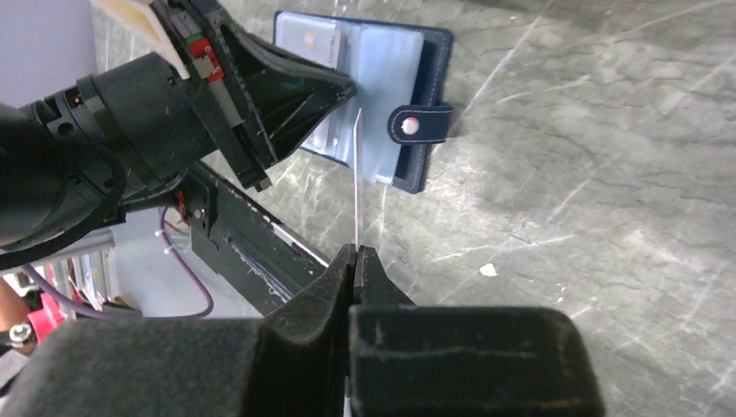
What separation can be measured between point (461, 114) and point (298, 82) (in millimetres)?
100

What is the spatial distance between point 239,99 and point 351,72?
10.1cm

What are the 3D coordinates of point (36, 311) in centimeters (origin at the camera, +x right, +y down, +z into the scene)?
(-106.5, 32.9, 117.4)

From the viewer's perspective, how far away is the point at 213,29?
158 millimetres

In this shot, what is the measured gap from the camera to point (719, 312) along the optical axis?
168mm

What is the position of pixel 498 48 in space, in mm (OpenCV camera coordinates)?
(67, -86, 204)

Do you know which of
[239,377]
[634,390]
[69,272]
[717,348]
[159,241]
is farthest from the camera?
[69,272]

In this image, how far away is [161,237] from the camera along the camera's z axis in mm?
562

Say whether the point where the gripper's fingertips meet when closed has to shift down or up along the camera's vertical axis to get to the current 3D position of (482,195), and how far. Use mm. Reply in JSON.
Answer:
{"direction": "up", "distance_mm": 25}

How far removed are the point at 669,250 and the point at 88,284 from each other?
1.187 metres

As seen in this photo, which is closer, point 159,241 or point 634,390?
point 634,390

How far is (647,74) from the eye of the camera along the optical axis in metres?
0.166

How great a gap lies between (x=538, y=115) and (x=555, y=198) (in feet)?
0.149

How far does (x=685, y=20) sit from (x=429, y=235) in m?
0.170

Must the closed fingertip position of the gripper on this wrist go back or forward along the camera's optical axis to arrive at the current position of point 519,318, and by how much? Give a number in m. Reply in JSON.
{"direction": "back", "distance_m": 0.116}

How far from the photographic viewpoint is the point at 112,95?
17.1 centimetres

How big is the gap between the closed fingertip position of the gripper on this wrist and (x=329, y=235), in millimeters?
179

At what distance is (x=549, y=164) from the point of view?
0.657ft

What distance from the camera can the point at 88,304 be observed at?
1.010 meters

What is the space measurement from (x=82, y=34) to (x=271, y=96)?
1.875 ft

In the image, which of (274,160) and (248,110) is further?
(274,160)

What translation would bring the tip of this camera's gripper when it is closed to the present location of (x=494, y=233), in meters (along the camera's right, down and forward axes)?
(0.078, -0.003, 0.080)

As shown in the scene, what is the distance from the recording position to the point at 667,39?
6.28 inches

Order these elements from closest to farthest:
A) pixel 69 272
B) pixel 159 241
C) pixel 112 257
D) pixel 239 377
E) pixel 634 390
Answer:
pixel 239 377, pixel 634 390, pixel 159 241, pixel 112 257, pixel 69 272

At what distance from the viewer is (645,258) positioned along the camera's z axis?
0.596ft

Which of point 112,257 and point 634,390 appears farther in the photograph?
point 112,257

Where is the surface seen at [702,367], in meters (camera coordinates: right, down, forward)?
(0.155, 0.076, 0.177)
